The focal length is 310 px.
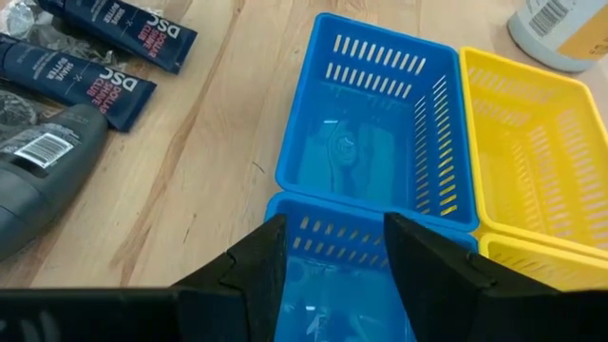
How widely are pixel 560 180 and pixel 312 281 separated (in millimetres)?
209

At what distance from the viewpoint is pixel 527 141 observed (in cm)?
27.4

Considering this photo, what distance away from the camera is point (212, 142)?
0.739 feet

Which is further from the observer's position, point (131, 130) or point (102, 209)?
point (131, 130)

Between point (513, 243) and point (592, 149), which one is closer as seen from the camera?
point (513, 243)

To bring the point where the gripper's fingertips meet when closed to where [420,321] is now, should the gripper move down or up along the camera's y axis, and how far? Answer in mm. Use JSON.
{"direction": "down", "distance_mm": 21}

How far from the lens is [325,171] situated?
0.755ft

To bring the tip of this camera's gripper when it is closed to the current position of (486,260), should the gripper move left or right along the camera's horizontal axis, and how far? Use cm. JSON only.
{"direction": "right", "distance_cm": 3.0}

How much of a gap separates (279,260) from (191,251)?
0.119 metres

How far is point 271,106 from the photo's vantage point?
25.1cm

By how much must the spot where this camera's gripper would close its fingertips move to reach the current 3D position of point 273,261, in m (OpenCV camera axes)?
(-0.019, 0.004, -0.030)

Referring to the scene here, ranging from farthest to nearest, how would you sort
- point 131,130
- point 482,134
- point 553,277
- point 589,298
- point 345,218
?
point 482,134 → point 131,130 → point 553,277 → point 345,218 → point 589,298

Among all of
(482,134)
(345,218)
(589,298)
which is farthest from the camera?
(482,134)

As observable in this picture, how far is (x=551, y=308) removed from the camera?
4.2 cm

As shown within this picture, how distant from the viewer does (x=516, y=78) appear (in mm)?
247

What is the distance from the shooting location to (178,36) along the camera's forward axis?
0.801 feet

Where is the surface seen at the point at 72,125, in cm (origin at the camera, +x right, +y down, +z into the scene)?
(-14.2, -2.8, 18.5)

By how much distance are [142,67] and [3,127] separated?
97 mm

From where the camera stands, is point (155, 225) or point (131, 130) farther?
point (131, 130)

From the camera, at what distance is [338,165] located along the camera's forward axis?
0.769 feet

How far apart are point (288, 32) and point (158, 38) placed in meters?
0.119

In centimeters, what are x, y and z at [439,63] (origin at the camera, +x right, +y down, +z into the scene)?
(10.5, -8.6, 24.3)

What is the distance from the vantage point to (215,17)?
0.289 m

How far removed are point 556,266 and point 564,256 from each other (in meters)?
0.010

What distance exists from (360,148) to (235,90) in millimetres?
112

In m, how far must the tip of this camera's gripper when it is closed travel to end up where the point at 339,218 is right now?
0.051

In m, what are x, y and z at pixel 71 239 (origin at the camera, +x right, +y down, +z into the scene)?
(-0.136, 0.039, 0.177)
